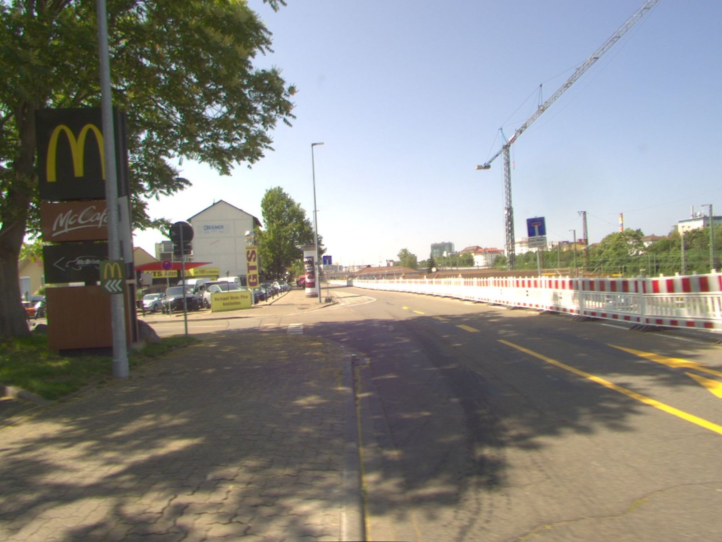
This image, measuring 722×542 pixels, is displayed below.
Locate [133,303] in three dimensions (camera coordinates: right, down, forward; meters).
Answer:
(-4.25, 0.58, 8.28)

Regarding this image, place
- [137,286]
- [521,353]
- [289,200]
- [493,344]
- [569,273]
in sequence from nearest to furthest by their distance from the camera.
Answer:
[521,353]
[137,286]
[493,344]
[569,273]
[289,200]

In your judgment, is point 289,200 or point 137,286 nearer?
point 137,286

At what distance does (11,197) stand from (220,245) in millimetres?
67509

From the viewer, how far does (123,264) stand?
6.80 meters

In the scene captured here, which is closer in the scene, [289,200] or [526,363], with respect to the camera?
[526,363]

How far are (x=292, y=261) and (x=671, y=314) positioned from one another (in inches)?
2552

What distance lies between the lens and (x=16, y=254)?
9.20m

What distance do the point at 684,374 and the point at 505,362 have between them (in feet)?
7.86

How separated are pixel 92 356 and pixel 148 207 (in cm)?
526

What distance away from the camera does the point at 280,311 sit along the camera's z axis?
25.8m

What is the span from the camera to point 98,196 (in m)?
8.04

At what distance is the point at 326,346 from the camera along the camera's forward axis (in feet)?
31.6

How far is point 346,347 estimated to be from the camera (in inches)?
409

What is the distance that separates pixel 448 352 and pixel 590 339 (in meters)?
2.84

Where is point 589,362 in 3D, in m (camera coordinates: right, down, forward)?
(3.53, 1.35, 6.81)

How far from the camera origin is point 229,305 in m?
26.8

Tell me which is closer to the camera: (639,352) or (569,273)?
(639,352)

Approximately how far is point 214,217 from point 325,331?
6655cm

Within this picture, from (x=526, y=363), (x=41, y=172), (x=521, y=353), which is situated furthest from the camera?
(x=41, y=172)

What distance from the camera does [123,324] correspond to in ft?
22.4

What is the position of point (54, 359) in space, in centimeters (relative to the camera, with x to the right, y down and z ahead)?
(-547, 152, 788)

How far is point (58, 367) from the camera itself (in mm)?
6788
